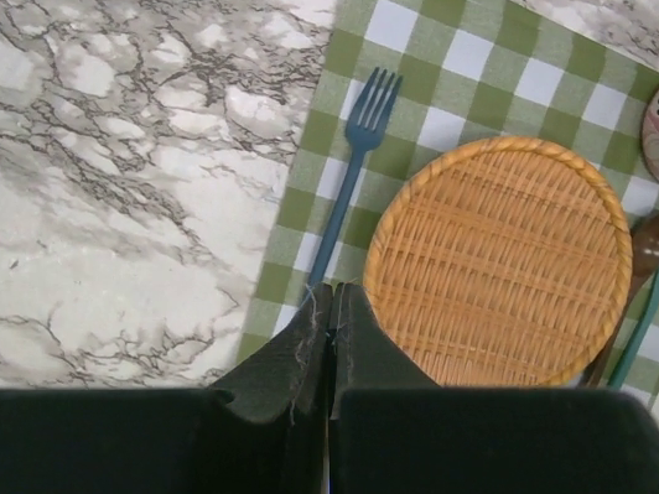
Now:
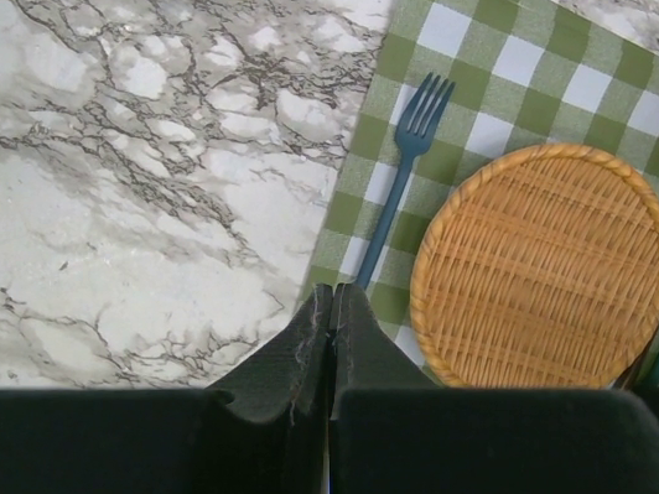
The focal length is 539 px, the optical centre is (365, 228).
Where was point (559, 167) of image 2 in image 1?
[511, 160]
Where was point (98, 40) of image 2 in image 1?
[44, 38]
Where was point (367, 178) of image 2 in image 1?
[318, 174]
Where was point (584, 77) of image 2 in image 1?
[535, 70]
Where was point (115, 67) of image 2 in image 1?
[62, 65]
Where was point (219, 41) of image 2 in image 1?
[166, 38]
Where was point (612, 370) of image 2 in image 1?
[574, 366]
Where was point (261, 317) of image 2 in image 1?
[216, 315]
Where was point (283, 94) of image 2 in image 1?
[231, 91]
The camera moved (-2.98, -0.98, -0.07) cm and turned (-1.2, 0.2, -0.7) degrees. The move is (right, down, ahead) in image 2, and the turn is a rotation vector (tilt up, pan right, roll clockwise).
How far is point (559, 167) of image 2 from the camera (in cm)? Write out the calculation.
In image 1: (511, 160)
Lens distortion: small
Corrected for the turn = (511, 160) rotated by (1.2, -0.2, 0.7) degrees = (510, 150)
Shift in x = 510 - 559 = -49 px
Pixels from centre = 510 - 365 = 145 px
Depth = (focal length * move right - pixels from centre * move ahead) / shift = (539 * (-2.98) - 145 * (-0.07)) / (-49) = (-1606.22 - (-10.15)) / (-49) = -1596.07 / (-49) = 32.6 cm
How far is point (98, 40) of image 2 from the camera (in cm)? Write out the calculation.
In image 1: (44, 38)
Lens distortion: small
Corrected for the turn = (44, 38) rotated by (1.2, -0.2, 0.7) degrees = (41, 21)
Shift in x = 41 - 98 = -57 px
Pixels from centre = 41 - 365 = -324 px
Depth = (focal length * move right - pixels from centre * move ahead) / shift = (539 * (-2.98) - (-324) * (-0.07)) / (-57) = (-1606.22 - 22.68) / (-57) = -1628.9 / (-57) = 28.6 cm
